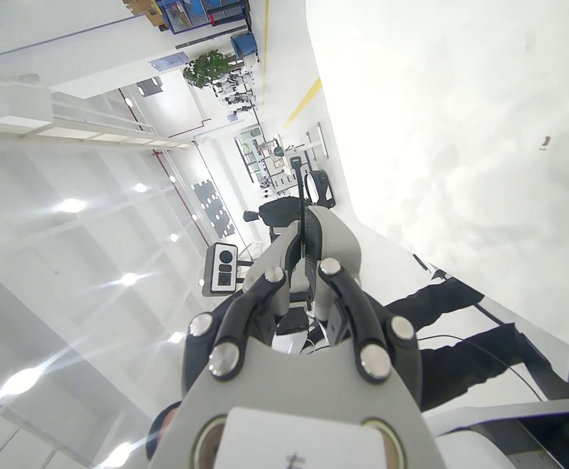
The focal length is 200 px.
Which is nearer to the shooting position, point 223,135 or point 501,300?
point 501,300

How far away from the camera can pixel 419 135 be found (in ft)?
0.951

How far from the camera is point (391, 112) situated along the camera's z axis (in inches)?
12.84

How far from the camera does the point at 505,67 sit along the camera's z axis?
0.567ft

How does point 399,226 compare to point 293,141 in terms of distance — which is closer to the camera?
point 399,226

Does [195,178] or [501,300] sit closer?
[501,300]

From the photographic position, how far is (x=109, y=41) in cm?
364.6

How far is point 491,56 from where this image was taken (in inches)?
7.05

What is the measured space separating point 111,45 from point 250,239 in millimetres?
5210

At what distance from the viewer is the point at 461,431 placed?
31.1cm

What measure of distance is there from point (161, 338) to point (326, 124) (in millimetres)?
5001

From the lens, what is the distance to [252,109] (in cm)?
610.6

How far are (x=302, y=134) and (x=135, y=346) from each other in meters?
4.776

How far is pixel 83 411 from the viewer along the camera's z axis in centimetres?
290.8

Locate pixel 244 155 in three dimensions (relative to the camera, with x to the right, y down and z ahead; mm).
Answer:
(-1801, -2016, 6255)

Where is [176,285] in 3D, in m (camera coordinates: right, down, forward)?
(-3.008, 1.603, 4.755)

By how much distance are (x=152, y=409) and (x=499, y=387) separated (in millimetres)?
4925

